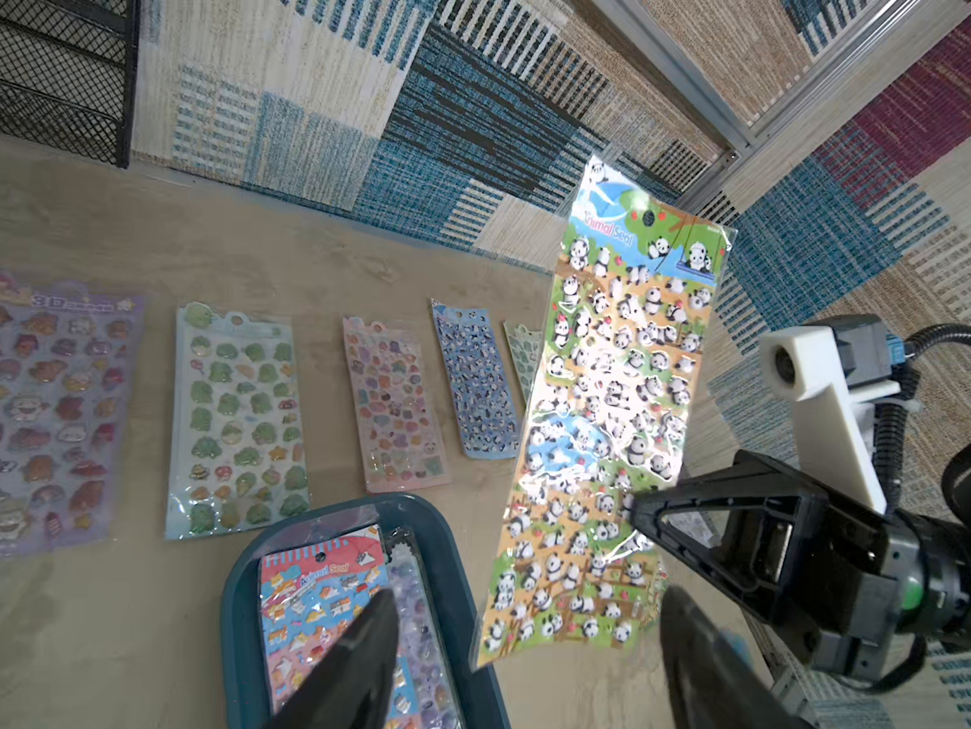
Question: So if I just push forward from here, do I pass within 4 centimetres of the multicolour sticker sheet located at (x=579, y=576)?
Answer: No

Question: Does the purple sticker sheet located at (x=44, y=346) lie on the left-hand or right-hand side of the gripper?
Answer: Left

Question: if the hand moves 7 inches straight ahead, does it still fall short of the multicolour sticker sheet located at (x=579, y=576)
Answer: No

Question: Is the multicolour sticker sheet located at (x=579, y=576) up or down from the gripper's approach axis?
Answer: Down

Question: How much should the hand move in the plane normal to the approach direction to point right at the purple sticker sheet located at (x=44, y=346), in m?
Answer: Left: 0.354 metres, then down: 0.038 metres

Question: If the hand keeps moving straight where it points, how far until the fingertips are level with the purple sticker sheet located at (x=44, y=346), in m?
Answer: About 0.216 metres

